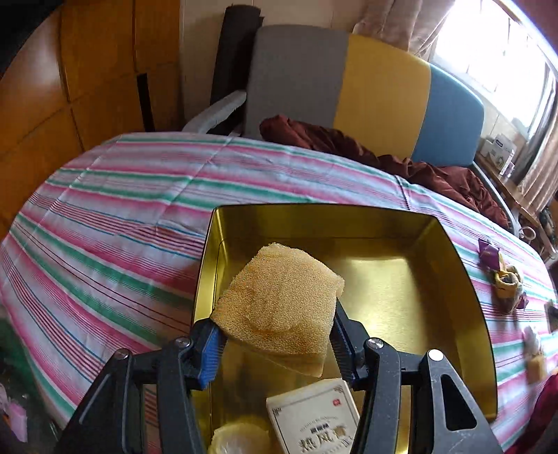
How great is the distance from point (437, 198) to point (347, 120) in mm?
556

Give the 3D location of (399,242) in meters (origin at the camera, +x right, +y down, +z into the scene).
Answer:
(0.164, -0.002, 0.256)

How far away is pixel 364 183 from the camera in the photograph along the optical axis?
0.33 metres

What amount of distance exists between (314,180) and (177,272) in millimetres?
238

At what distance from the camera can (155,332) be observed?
168mm

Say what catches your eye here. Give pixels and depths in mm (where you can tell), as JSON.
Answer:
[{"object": "gold tray", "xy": [467, 279]}, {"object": "white box", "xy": [314, 415], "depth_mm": 94}, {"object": "yellow sponge", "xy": [279, 308], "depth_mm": 95}, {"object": "striped worktop", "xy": [115, 223], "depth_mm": 242}]

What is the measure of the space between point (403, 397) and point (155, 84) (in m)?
1.28

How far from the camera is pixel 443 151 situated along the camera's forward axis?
2.241ft

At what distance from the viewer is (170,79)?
2.564 feet

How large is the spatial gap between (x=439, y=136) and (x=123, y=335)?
1145 millimetres

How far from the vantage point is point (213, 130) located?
58.1 cm

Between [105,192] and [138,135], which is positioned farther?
[138,135]

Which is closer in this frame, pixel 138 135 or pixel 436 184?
pixel 436 184

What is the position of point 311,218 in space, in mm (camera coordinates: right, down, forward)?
(36, -28, 224)

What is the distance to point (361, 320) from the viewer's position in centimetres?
19.0

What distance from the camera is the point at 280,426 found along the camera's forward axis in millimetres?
90

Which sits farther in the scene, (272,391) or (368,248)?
(368,248)

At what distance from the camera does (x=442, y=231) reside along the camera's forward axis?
0.684 feet
